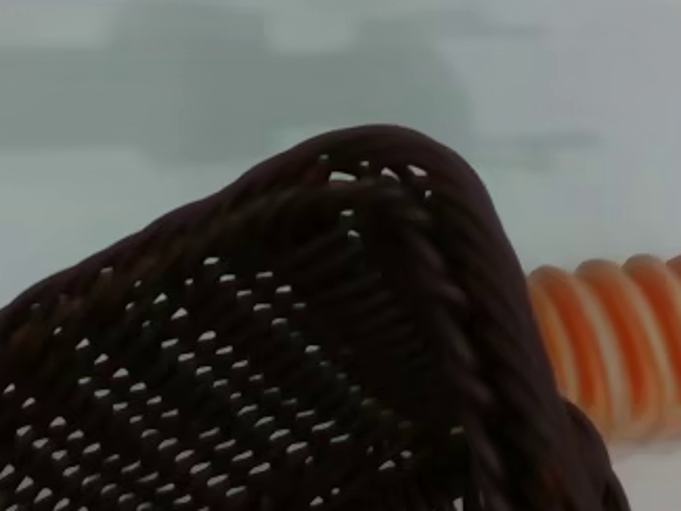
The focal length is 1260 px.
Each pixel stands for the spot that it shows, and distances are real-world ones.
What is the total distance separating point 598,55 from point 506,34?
0.140 feet

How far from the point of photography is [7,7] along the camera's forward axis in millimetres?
524

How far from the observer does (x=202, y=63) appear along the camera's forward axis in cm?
52.4

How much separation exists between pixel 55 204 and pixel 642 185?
236 mm

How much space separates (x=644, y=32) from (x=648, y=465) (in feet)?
0.804

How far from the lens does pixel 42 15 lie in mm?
524

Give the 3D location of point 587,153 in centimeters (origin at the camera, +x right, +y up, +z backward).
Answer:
(10.2, 4.2, -53.1)

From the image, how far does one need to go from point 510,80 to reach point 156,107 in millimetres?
159

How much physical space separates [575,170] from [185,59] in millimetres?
167

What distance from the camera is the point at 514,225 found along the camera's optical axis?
0.495 meters

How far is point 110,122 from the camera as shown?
489 mm

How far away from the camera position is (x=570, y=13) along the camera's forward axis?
598 millimetres

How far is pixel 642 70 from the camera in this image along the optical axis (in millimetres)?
579

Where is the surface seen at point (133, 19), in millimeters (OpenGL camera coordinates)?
(-89, 101, -535)

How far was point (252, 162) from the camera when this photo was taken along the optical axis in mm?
490

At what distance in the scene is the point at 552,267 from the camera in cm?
43.5

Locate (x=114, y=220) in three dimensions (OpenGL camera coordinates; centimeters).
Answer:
(-8.2, 1.2, -45.5)

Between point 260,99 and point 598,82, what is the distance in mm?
156
